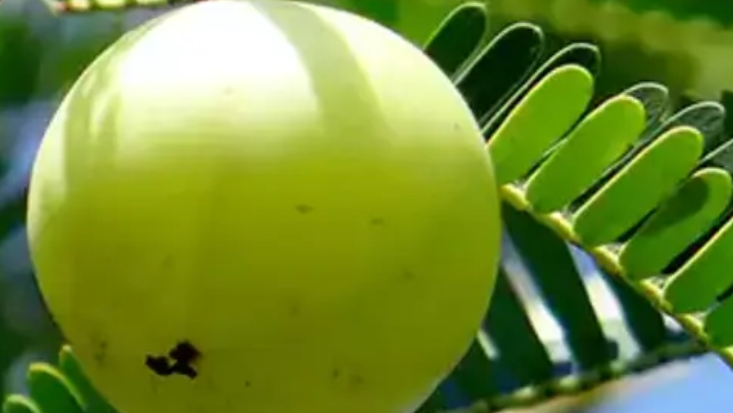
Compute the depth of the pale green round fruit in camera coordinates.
It's 20.2 centimeters away.

